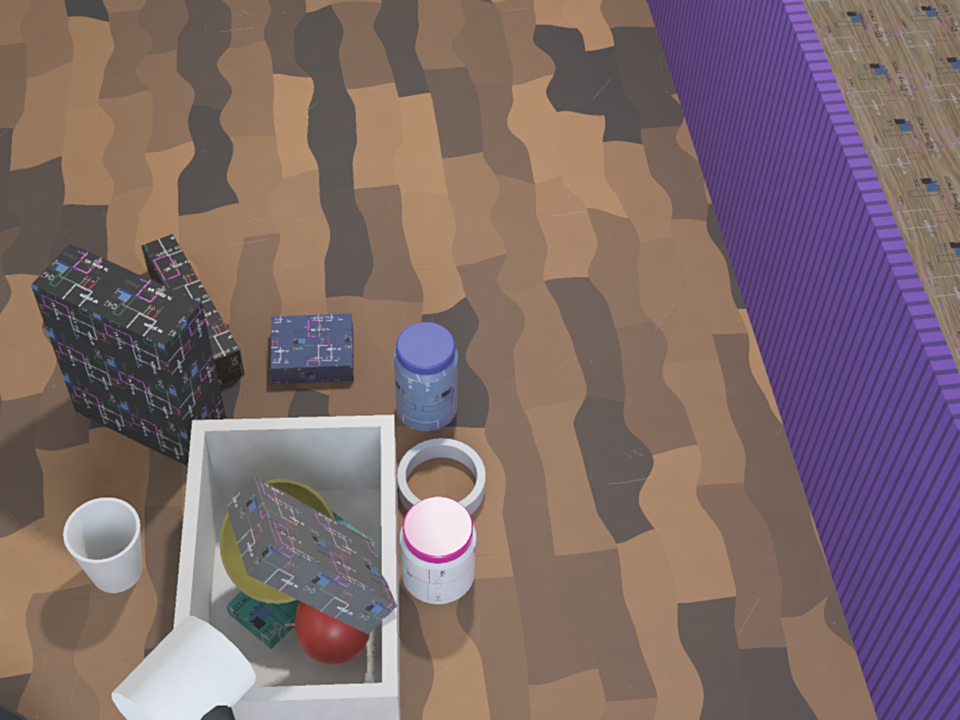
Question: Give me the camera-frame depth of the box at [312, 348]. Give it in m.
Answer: 1.60m

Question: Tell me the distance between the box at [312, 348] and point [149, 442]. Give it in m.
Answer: 0.20m

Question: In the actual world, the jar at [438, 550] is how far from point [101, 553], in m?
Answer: 0.36m

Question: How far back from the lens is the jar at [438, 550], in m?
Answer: 1.37m

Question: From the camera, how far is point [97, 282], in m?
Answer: 1.41m

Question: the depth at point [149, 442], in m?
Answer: 1.54m

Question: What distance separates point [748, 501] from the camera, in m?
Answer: 1.53m

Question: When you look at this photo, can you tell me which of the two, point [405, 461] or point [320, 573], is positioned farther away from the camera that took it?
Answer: point [405, 461]

